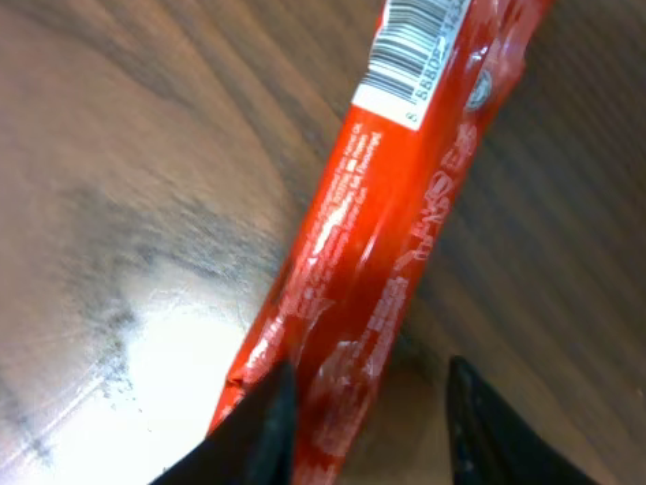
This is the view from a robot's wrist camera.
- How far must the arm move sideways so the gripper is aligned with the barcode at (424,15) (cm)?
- 1.2 cm to the right
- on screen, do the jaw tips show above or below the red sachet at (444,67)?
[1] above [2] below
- 2
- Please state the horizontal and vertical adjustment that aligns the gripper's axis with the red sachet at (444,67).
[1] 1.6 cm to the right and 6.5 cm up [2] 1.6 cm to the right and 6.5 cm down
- 1
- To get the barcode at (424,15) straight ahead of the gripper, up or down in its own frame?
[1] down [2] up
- 2
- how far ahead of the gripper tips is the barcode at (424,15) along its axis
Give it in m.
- 0.024 m
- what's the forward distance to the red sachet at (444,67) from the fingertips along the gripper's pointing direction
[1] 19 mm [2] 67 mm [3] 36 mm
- 1
